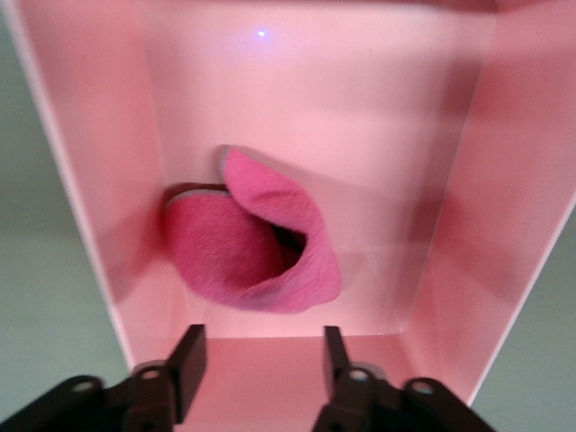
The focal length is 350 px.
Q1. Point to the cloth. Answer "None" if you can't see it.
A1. (256,237)

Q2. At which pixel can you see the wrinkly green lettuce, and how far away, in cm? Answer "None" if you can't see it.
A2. None

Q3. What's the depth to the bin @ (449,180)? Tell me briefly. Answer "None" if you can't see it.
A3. 27.3 centimeters, roughly.

